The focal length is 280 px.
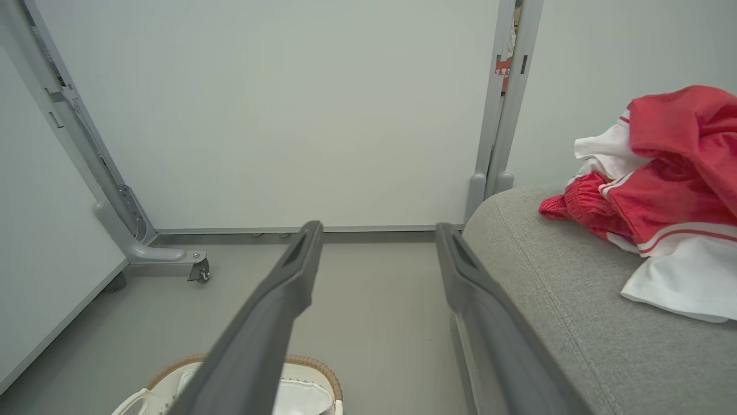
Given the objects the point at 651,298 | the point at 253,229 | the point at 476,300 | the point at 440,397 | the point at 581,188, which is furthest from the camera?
the point at 253,229

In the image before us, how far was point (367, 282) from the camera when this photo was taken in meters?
0.75

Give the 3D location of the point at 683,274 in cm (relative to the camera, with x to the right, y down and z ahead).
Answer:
(26.5, 5.7, 22.5)

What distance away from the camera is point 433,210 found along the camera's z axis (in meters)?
0.79

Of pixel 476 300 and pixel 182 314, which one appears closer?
pixel 476 300

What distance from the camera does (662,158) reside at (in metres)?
0.25

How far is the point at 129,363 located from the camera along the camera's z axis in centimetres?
59.3

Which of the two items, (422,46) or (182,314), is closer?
(422,46)

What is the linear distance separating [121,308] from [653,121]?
110.2cm

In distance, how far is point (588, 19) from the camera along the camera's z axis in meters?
0.54

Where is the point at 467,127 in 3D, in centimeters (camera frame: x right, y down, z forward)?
(23.4, -18.7, 66.3)

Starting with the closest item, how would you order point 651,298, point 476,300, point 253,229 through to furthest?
point 476,300 → point 651,298 → point 253,229

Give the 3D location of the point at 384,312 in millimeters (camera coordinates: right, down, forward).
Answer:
(39, 251, 667)

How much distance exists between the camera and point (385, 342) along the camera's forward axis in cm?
60.4

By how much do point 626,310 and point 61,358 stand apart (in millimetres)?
1040

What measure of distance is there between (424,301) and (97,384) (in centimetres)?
72.8

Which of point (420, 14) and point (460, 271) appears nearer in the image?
point (460, 271)

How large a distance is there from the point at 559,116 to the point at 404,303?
0.57 metres

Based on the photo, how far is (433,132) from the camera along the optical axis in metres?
0.67

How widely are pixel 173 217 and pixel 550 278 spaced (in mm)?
955

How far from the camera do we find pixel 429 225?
812 mm

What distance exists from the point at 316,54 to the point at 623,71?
65.5cm

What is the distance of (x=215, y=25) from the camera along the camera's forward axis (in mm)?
570
